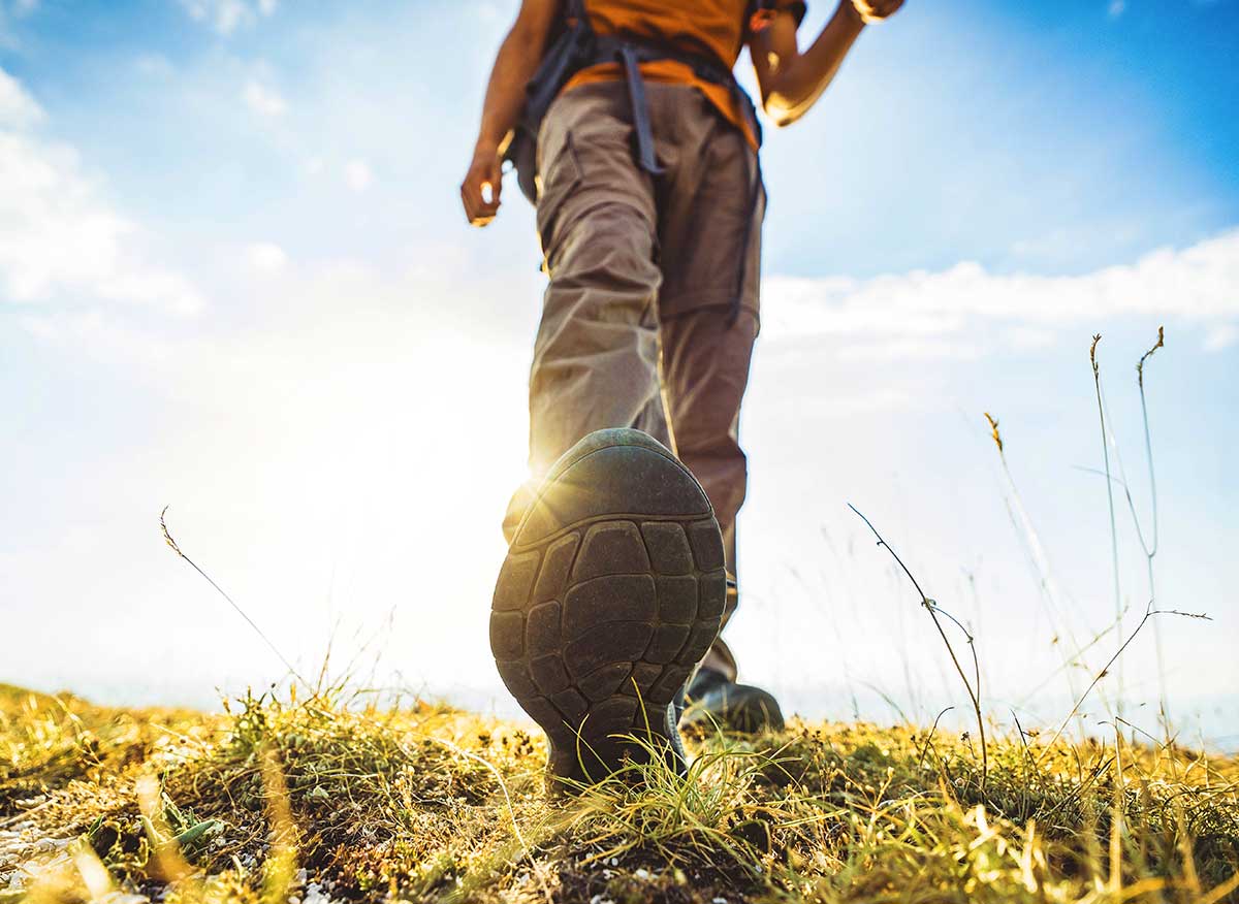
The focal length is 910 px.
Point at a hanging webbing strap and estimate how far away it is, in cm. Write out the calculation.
Location: (639, 109)
Endpoints: (626, 41), (652, 174)
Span in pixels = √((652 − 626)² + (174 − 41)²) = 136 px
Real span ≈ 20.9 cm
Distance = focal length × real span ÷ span in pixels = 910 × 20.9 ÷ 136 = 139.8 cm
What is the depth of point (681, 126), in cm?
146.3
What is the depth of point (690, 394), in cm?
151.9
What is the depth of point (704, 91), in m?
1.497
